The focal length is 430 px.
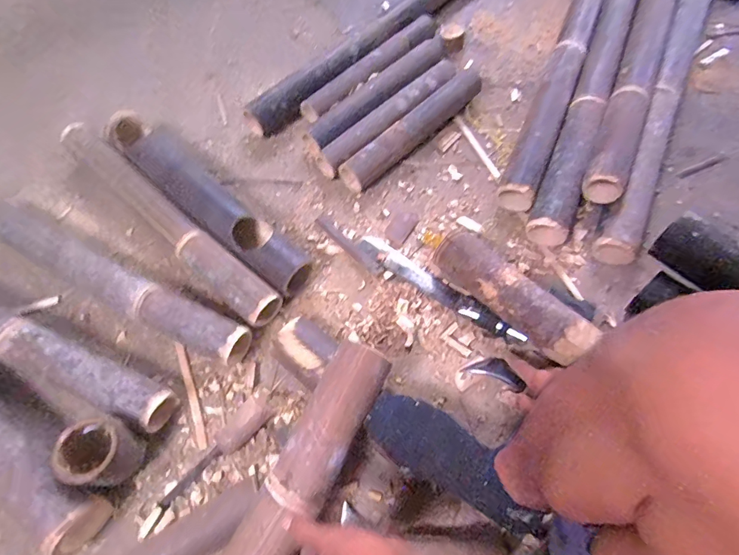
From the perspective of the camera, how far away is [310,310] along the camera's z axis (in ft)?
2.390

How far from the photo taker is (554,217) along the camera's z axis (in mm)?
714

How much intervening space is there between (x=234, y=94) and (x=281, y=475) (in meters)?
0.789

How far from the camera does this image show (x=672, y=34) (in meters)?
0.928

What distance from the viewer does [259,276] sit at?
0.688 meters

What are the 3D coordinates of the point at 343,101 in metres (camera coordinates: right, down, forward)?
(-0.054, -0.365, 0.887)

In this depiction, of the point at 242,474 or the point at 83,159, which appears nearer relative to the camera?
the point at 242,474

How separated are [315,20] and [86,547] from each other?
1145 mm

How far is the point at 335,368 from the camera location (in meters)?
0.563

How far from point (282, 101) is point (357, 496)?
72.1 centimetres

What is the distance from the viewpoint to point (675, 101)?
0.878 metres

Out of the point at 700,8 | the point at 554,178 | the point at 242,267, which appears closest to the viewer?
the point at 242,267

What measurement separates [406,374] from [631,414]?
387 mm

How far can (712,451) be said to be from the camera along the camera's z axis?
0.897 feet

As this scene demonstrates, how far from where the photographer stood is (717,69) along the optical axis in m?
0.971

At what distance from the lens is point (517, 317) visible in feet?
2.028

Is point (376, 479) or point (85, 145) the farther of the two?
point (85, 145)

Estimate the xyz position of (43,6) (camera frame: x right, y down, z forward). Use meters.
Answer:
(-0.775, -0.644, 1.012)

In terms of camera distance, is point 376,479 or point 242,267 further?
point 242,267

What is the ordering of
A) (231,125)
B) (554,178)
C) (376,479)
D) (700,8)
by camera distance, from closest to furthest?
(376,479)
(554,178)
(231,125)
(700,8)

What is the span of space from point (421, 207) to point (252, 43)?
23.21 inches

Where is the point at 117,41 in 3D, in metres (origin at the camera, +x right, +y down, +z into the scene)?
(-0.657, -0.616, 1.110)

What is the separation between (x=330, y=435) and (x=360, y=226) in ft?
1.272
